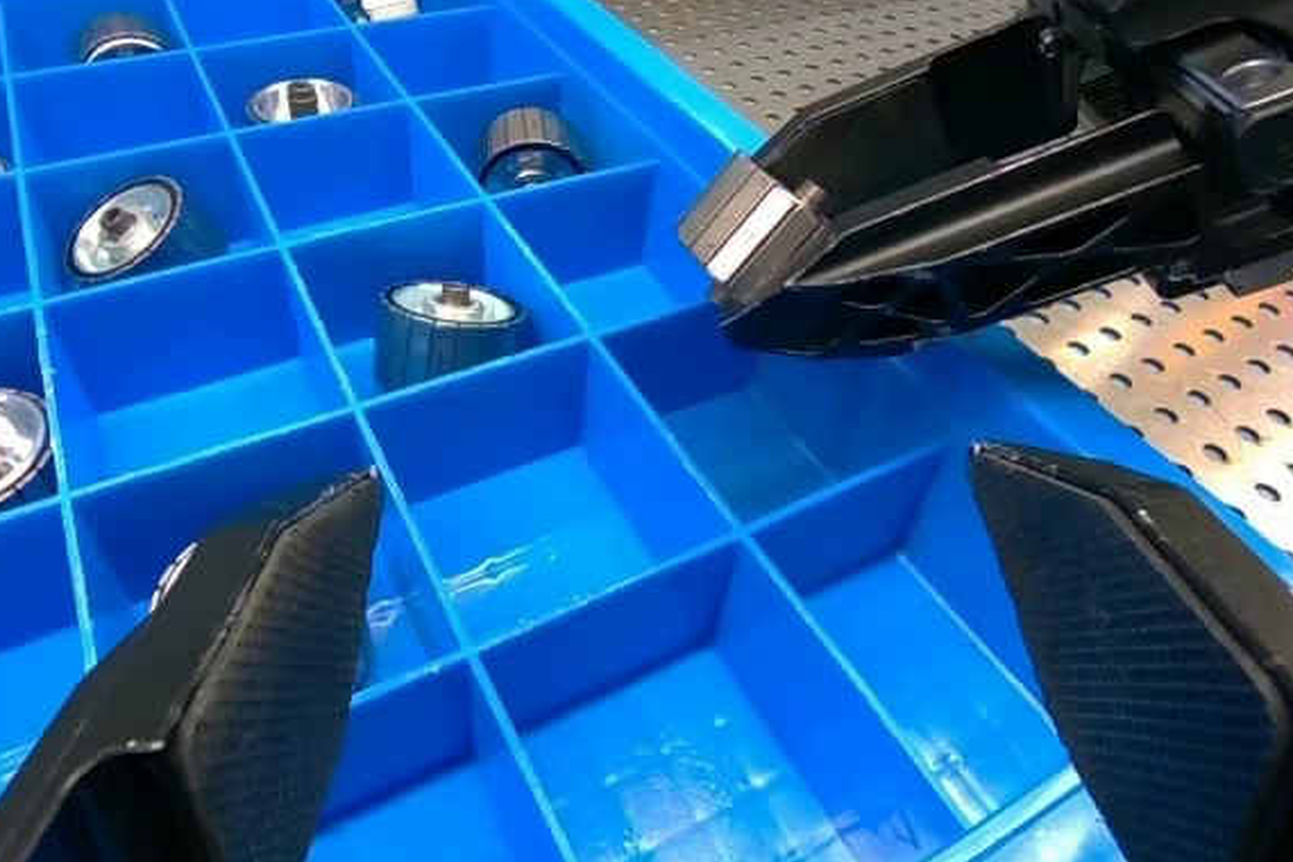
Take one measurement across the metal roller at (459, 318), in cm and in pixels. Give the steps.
Physical size ≈ 3.4 cm
Edges: (378, 342), (515, 302)
Size in pixels = √((515 − 378)² + (342 − 302)²) = 143 px
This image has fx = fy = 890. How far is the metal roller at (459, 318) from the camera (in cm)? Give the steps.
Distance from the camera = focal length × physical size ÷ size in pixels = 890 × 3.4 ÷ 143 = 21.2 cm
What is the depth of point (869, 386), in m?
0.191
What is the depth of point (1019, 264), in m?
0.133
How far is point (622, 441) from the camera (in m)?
0.189
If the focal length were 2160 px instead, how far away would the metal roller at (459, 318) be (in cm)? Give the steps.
Distance from the camera = focal length × physical size ÷ size in pixels = 2160 × 3.4 ÷ 143 = 51.4 cm
